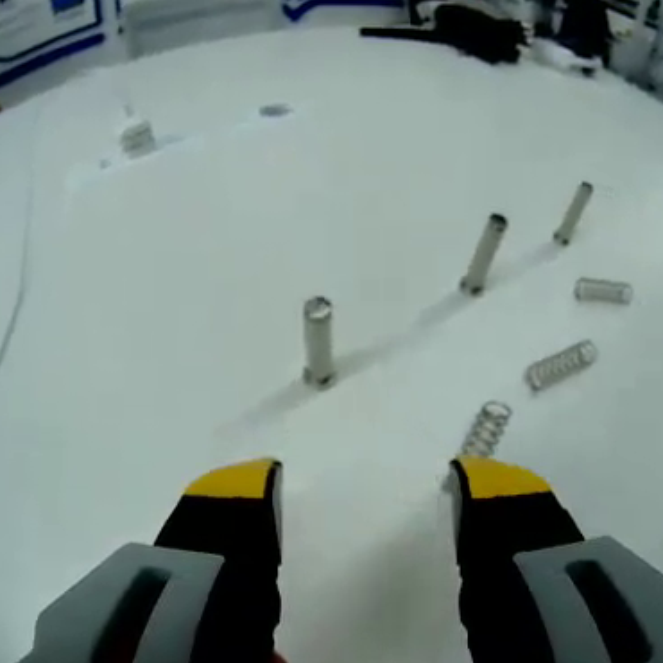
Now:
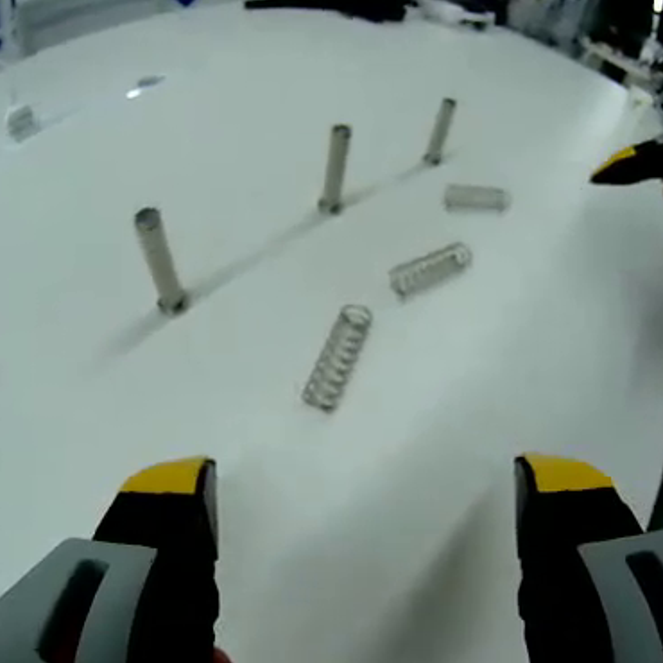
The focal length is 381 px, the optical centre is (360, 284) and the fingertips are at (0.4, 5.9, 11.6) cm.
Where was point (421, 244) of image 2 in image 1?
[554, 339]
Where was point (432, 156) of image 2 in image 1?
[562, 236]
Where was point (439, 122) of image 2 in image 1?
[575, 205]
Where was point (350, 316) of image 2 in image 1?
[491, 412]
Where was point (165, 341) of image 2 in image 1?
[313, 414]
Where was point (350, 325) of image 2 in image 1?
[490, 420]
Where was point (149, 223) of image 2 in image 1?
[320, 313]
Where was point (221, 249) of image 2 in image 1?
[366, 324]
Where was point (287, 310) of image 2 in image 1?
[432, 398]
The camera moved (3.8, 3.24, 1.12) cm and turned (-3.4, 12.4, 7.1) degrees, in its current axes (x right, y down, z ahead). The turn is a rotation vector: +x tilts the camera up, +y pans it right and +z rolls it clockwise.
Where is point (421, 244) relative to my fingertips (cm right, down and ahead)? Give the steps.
Same point in image 1: (554, 339)
Lens distortion: large, but it mostly cancels out here
With the camera's turn undone = (554, 339) rotated by (3.4, -12.4, -7.1) degrees = (462, 295)
Disparity in y = 295 - 244 = 51 px
Pixels from centre = 295 - 284 = 11 px
Depth = (focal length · move down - pixels from centre · move ahead) / disparity = (381 · 3.24 - 11 · 1.12) / 51 = (1234.44 - 12.32) / 51 = 1222.12 / 51 = 24.0 cm
Right of the camera = (x - centre x) · depth / focal length = (421 - 360) · 24.0 / 381 = 3.8 cm
Down from the camera = (y - centre y) · depth / focal length = (244 - 284) · 24.0 / 381 = -2.5 cm
From the fingertips = (right, down, depth) - fingertips = (3.8, -2.5, 24.0) - (0.4, 5.9, 11.6) = (3.4, -8.4, 12.4) cm
Between the fingers? no
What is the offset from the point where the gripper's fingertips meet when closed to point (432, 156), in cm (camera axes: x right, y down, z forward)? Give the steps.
Same point in image 1: (562, 236)
Lens distortion: large, but it mostly cancels out here
With the camera's turn undone = (562, 236) rotated by (3.4, -12.4, -7.1) degrees = (460, 200)
Disparity in y = 200 - 156 = 44 px
Pixels from centre = 200 - 284 = -84 px
Depth = (focal length · move down - pixels from centre · move ahead) / disparity = (381 · 3.24 - (-84) · 1.12) / 44 = (1234.44 - (-94.08)) / 44 = 1328.52 / 44 = 30.2 cm
Right of the camera ≈ 6.0 cm
Down from the camera ≈ -10.7 cm
From the fingertips = (right, down, depth) - fingertips = (6.0, -10.7, 30.2) - (0.4, 5.9, 11.6) = (5.6, -16.6, 18.6) cm
Between the fingers? no
